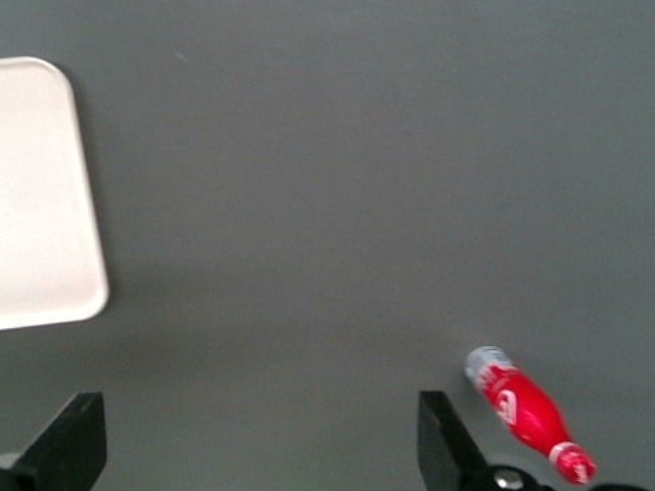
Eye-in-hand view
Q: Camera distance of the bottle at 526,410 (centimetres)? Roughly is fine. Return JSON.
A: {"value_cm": 51}
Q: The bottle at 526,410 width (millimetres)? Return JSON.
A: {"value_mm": 50}
